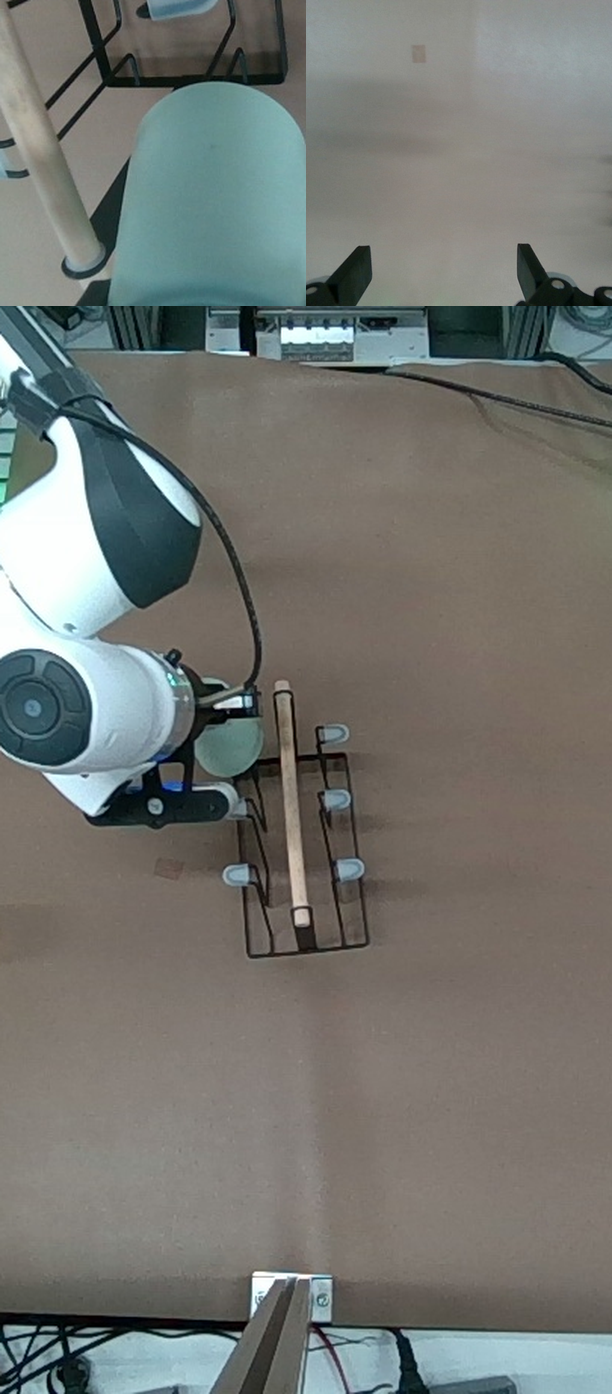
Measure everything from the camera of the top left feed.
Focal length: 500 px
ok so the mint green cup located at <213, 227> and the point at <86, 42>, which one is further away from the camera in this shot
Probably the point at <86, 42>.
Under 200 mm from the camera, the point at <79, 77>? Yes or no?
No.
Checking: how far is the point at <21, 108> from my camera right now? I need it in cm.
Its depth is about 17.5 cm.
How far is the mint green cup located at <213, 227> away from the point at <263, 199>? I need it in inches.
Around 0.7 in.
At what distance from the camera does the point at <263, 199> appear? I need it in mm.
144 mm from the camera.
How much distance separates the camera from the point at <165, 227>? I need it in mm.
Estimated at 142 mm.
